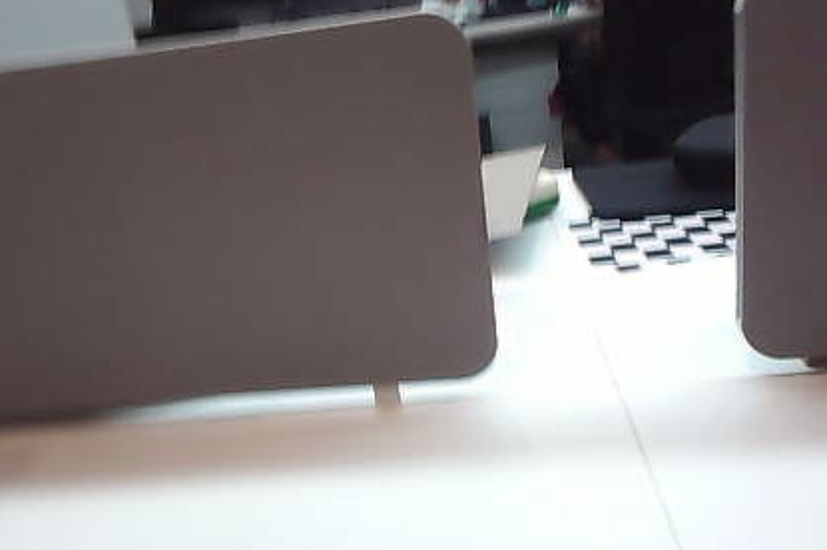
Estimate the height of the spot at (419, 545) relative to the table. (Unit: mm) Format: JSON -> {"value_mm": 0}
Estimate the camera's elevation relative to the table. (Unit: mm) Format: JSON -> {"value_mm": 404}
